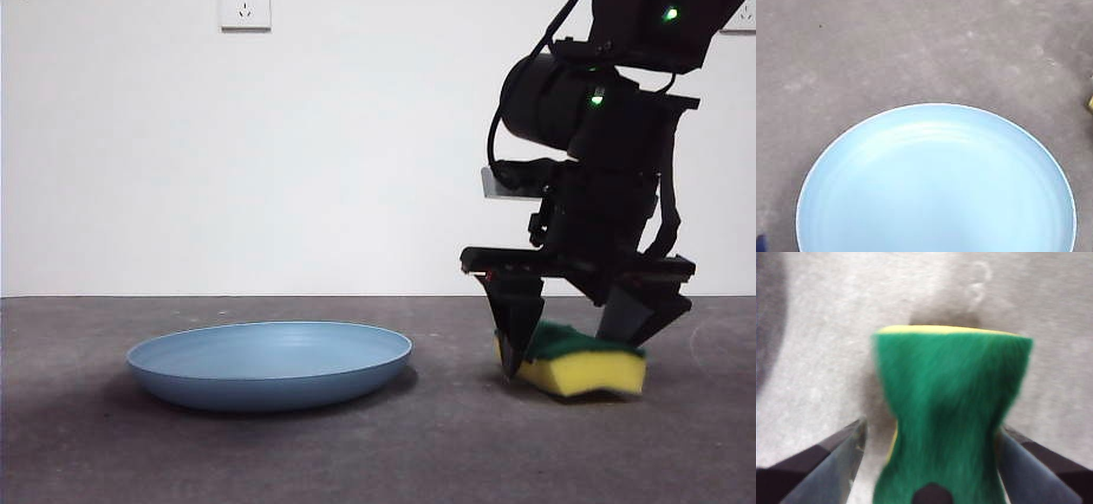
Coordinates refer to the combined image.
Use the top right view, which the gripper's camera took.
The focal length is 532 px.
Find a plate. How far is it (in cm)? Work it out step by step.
Pixel: (934, 219)
Opposite edges: (796, 223), (1075, 223)
Span in pixels = 1075 - 796 = 279 px
Actual span ≈ 19.8 cm
Distance = focal length * actual span / span in pixels = 532 * 19.8 / 279 = 37.8 cm
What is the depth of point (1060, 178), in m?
0.404
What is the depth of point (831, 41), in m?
0.540
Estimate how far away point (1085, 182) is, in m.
0.429
